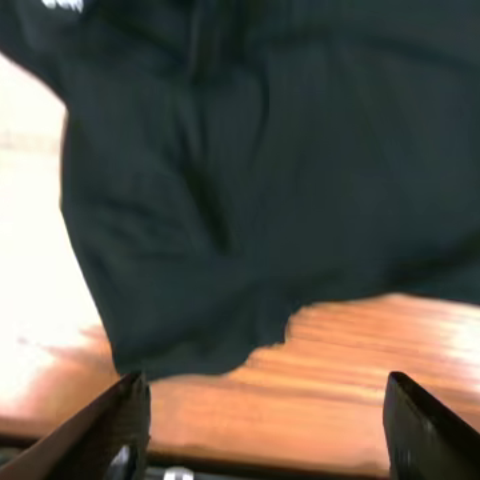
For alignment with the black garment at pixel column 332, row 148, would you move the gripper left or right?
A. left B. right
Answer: B. right
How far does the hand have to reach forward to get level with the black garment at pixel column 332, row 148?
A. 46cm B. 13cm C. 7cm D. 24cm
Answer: D. 24cm
